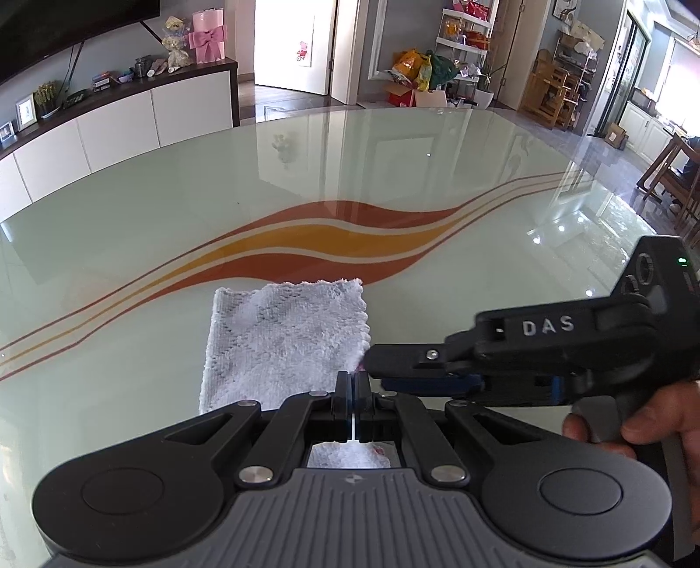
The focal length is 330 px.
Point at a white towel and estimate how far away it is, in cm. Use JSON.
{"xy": [278, 342], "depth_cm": 22.9}
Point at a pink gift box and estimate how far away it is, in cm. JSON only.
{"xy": [208, 38], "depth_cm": 106.7}
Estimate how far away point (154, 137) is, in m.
1.178
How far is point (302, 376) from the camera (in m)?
0.208
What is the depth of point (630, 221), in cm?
47.2
